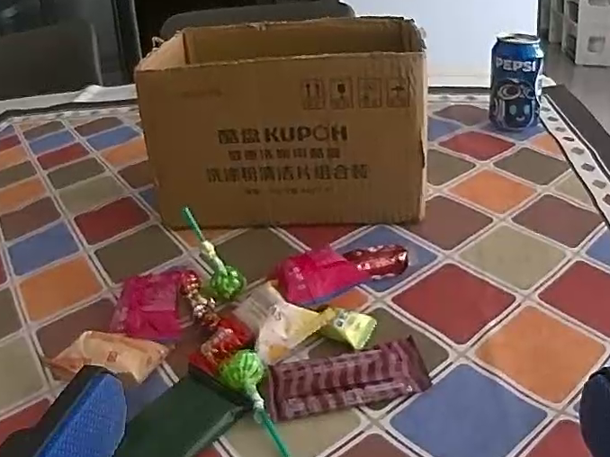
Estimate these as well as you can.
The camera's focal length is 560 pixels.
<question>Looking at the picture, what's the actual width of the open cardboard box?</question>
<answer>Maybe 22.9 cm.</answer>
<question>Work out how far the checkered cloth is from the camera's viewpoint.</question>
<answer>Around 43.7 cm.</answer>
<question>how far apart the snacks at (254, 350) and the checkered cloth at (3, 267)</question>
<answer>Roughly 28.4 cm in a straight line.</answer>
